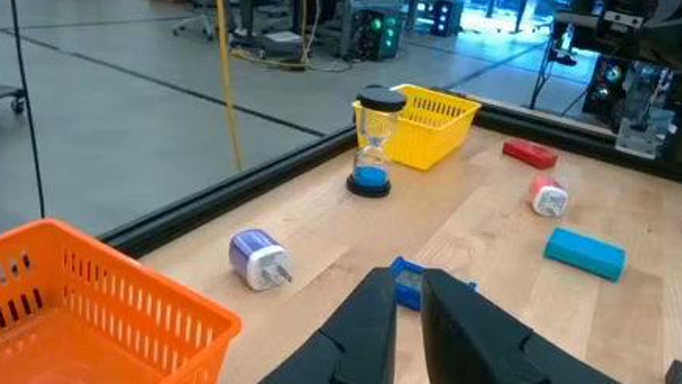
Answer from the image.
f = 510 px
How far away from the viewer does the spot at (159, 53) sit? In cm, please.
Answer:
about 419.1 cm
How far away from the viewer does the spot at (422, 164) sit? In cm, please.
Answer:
about 57.2 cm
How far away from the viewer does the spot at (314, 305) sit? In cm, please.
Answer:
about 34.6 cm
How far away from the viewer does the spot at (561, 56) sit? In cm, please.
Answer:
about 116.2 cm
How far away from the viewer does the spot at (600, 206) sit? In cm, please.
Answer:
about 54.0 cm
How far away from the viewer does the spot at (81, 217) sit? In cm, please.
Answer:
about 190.8 cm
